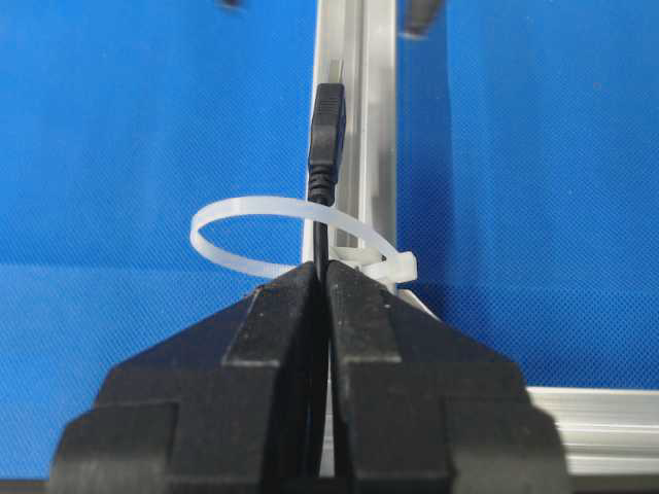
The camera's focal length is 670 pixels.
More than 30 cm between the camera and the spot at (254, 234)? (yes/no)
no
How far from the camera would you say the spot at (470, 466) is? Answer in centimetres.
6.8 cm
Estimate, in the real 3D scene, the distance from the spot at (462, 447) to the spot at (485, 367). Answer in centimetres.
1.7 cm
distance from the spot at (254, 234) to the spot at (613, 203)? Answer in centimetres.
13.0 cm
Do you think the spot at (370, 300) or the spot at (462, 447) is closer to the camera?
the spot at (462, 447)
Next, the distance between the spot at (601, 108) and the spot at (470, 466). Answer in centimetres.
22.7 cm
